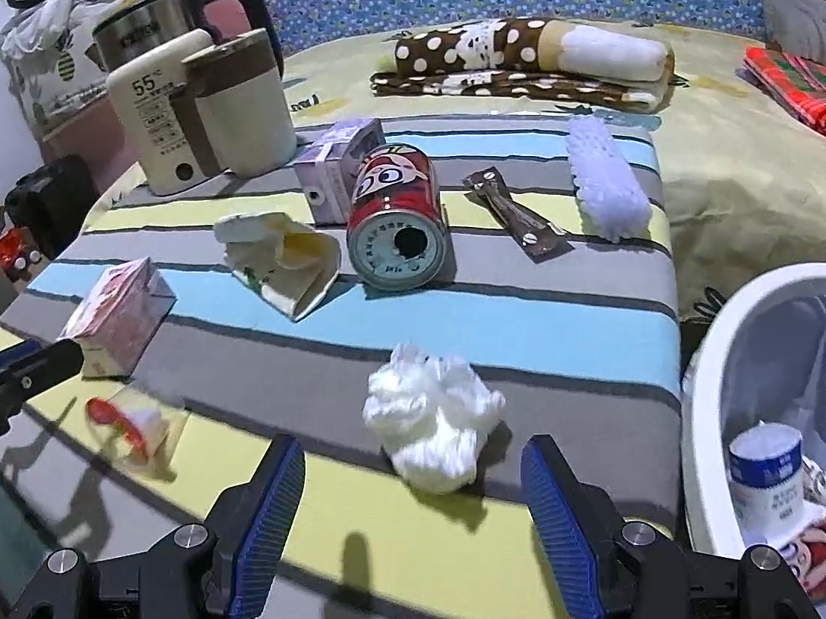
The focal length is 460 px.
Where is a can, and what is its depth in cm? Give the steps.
Pixel: (396, 234)
Edge pixels: (347, 227), (441, 208)
Span in the image = √((441 - 347)² + (227 - 208)²) = 96 px
True span ≈ 4.7 cm
Depth = focal length × true span / span in the image = 460 × 4.7 / 96 = 22.5 cm
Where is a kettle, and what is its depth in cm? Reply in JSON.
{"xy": [143, 42], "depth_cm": 33.8}
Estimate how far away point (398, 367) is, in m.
0.153
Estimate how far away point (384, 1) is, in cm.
117.2
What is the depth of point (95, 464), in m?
0.192
